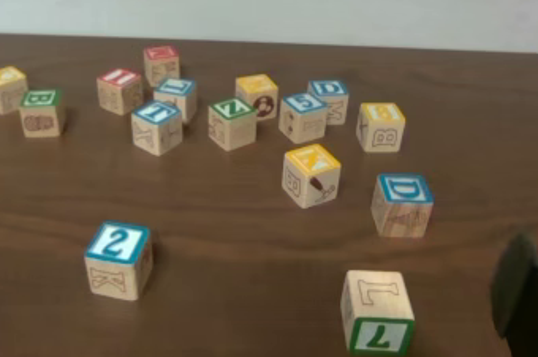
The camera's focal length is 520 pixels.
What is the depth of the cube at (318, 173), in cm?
37.7
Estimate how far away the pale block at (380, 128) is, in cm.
42.4
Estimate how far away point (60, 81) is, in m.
0.520
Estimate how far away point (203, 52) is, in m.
0.583
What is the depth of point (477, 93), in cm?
51.6
